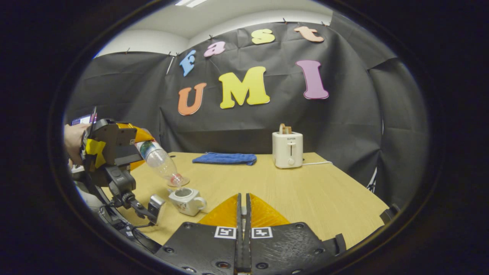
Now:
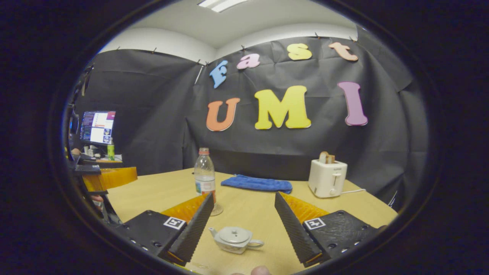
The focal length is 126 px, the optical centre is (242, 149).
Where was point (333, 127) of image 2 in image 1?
[292, 101]
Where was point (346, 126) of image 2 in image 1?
[305, 100]
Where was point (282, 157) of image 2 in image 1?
[246, 133]
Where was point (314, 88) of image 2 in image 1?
[274, 67]
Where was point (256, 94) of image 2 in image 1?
[220, 78]
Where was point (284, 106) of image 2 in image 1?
[245, 85]
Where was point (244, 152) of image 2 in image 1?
[213, 132]
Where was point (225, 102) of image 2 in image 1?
[193, 88]
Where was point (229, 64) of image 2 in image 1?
[197, 53]
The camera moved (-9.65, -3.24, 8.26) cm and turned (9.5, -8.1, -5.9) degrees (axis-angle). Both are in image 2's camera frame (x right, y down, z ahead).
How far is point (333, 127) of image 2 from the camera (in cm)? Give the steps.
In image 1: (292, 101)
Lens distortion: too large to triangulate
Depth: about 57.0 cm
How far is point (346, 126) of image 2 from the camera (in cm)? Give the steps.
In image 1: (305, 100)
Lens distortion: too large to triangulate
Depth: about 52.4 cm
